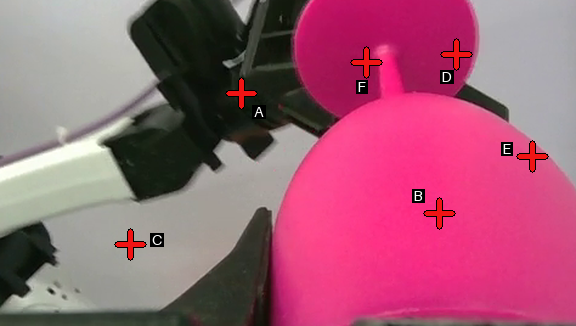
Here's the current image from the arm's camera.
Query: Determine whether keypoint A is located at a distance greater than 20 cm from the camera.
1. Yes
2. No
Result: 1.
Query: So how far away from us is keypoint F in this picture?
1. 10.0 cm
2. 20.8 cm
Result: 2.
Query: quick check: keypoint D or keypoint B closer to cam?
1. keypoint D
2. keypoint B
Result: 2.
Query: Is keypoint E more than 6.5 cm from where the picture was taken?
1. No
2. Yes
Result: 2.
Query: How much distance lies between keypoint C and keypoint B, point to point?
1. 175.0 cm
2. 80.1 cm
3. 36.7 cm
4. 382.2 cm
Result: 2.
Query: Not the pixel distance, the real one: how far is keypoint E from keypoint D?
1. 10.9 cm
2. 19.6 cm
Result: 1.
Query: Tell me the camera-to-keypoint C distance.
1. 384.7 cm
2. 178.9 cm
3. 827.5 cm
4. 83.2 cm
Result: 4.
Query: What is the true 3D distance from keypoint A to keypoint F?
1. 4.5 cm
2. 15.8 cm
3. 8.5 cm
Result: 2.
